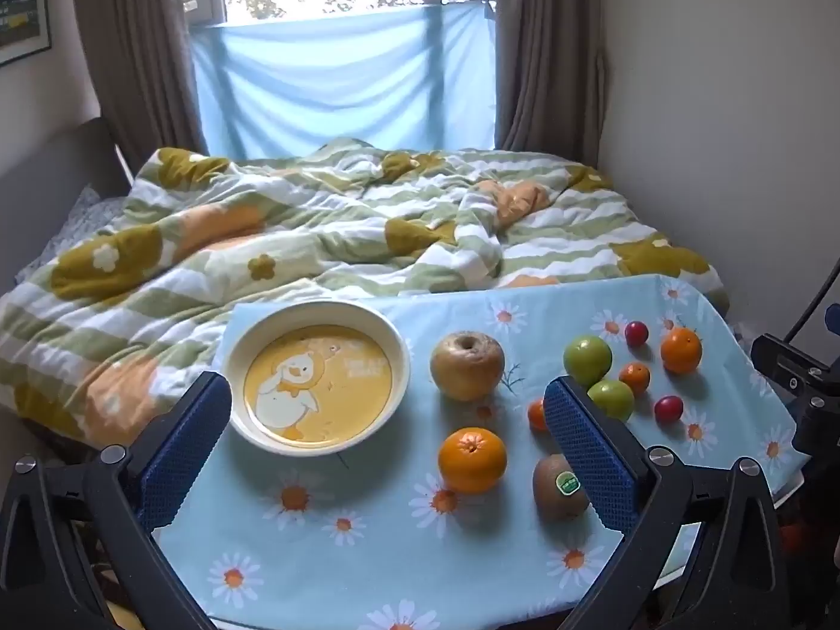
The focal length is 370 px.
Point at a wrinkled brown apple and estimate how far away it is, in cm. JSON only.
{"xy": [467, 364], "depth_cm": 32.1}
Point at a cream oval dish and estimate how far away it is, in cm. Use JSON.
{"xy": [316, 375], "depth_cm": 38.4}
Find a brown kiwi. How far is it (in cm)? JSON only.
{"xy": [560, 497], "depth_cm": 23.3}
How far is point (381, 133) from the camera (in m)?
1.55
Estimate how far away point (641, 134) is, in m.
1.01
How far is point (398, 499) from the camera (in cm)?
27.8
